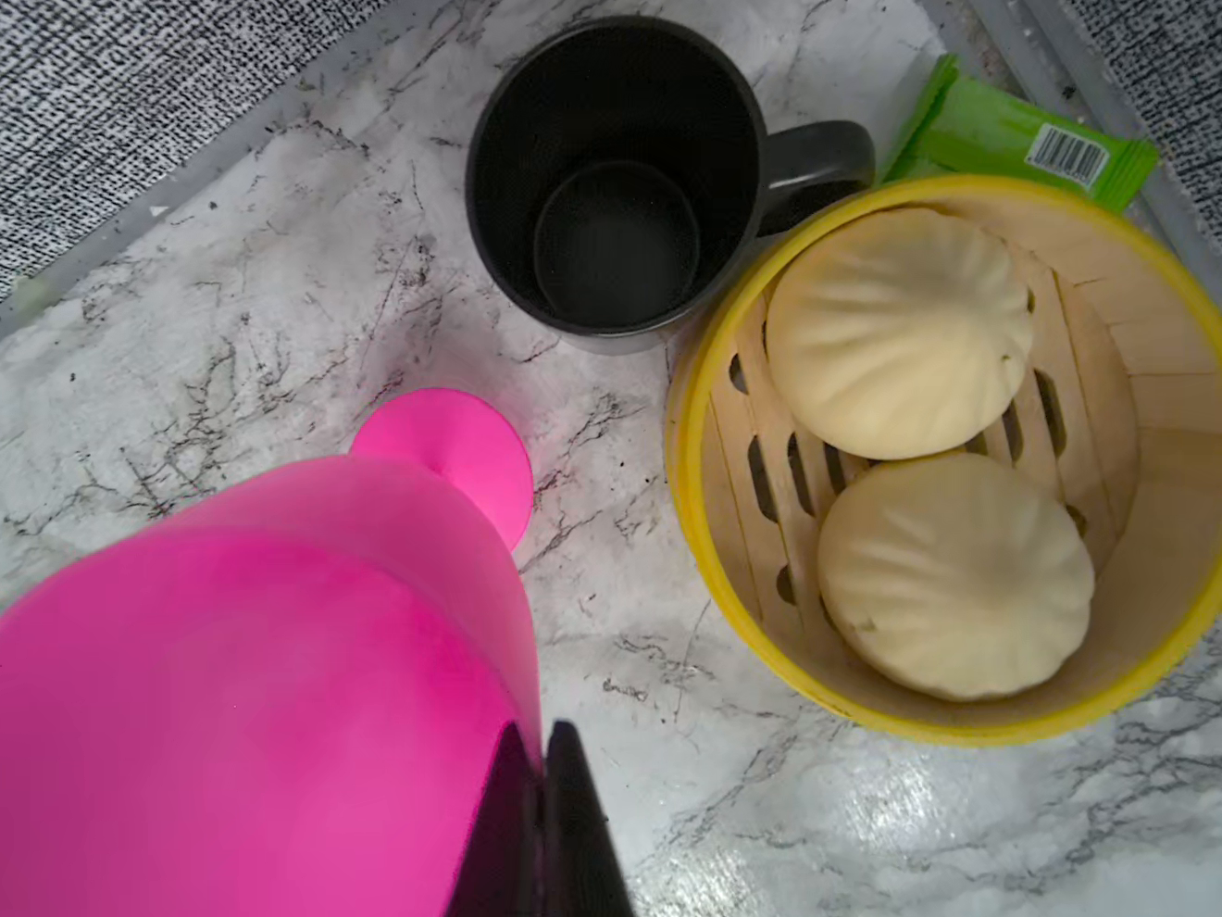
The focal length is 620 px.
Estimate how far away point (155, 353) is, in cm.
29.4
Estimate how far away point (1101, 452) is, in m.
0.211
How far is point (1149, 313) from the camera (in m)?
0.189
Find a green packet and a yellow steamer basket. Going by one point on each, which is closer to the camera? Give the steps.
Green packet: pixel (1022, 142), depth ~ 22.8 cm
Yellow steamer basket: pixel (1214, 449), depth ~ 18.2 cm
Compare the depths: 18.2 < 22.8
Closer to the camera: yellow steamer basket
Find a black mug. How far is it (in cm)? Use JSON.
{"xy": [617, 181], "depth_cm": 25.9}
